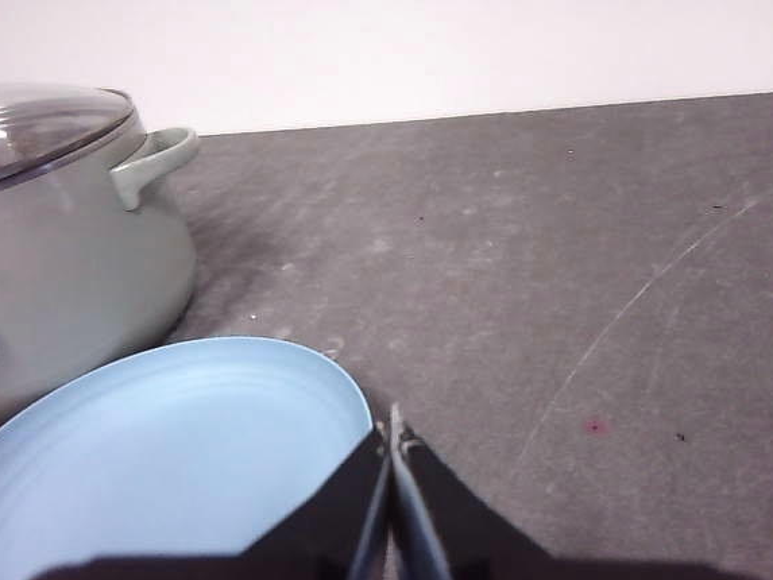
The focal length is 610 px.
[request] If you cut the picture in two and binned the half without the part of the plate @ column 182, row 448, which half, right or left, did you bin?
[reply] Right
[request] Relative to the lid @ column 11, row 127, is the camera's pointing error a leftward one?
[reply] No
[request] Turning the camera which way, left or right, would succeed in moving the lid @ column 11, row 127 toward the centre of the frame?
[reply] Left
